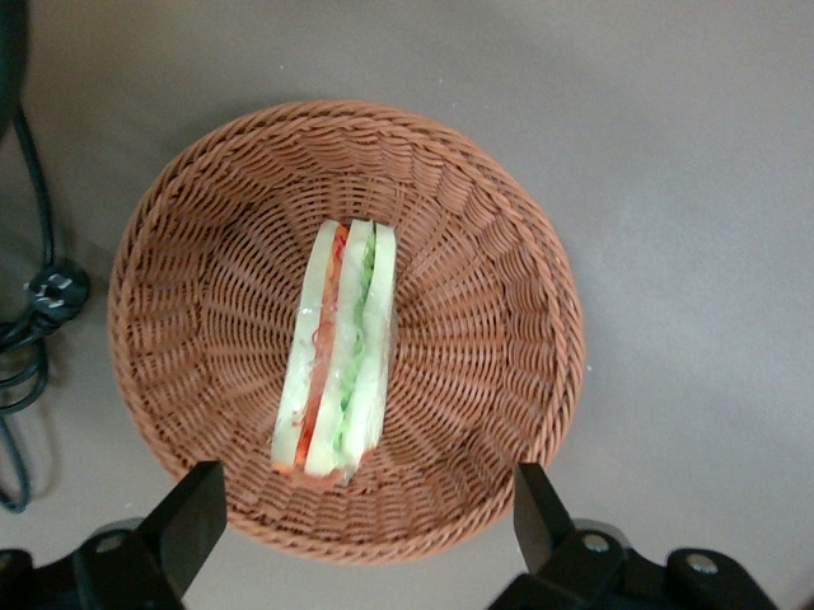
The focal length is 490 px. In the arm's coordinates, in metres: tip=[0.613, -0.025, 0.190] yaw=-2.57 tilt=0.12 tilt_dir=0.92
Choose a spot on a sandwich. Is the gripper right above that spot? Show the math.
Sandwich: pixel (337, 361)
Going straight down, the gripper lands at: (418, 337)
Gap right in the picture ~ -0.035 m
Gap up in the picture ~ 0.008 m (measured in the arm's xy plane; from this camera angle, the point appears below the landing spot)
Picture right, in the arm's axes = (cos(yaw), sin(yaw)) = (cos(-2.57), sin(-2.57)) = (-0.841, -0.541)
Picture up, in the arm's axes = (-sin(yaw), cos(yaw)) = (0.541, -0.841)
Move = gap right * picture right + gap up * picture up = -0.035 * (-0.841, -0.541) + 0.008 * (0.541, -0.841) = (0.034, 0.012) m
Goal = tip + move = (0.613, -0.025) + (0.034, 0.012) = (0.647, -0.013) m
Distance to move = sqrt(0.034**2 + 0.012**2) = 0.036 m
Lined up (within 0.02 m)? 0.036 >= 0.02, so no
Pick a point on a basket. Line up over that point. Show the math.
Basket: pixel (497, 267)
Going straight down, the gripper lands at: (418, 337)
Gap right in the picture ~ 0.051 m
Gap up in the picture ~ 0.048 m
Picture right, in the arm's axes = (cos(yaw), sin(yaw)) = (cos(-2.57), sin(-2.57)) = (-0.841, -0.541)
Picture up, in the arm's axes = (-sin(yaw), cos(yaw)) = (0.541, -0.841)
Move = gap right * picture right + gap up * picture up = 0.051 * (-0.841, -0.541) + 0.048 * (0.541, -0.841) = (-0.017, -0.068) m
Goal = tip + move = (0.613, -0.025) + (-0.017, -0.068) = (0.596, -0.093) m
Distance to move = sqrt((-0.017)**2 + (-0.068)**2) = 0.070 m
Lined up already (within 0.02 m)? 0.070 >= 0.02, so no
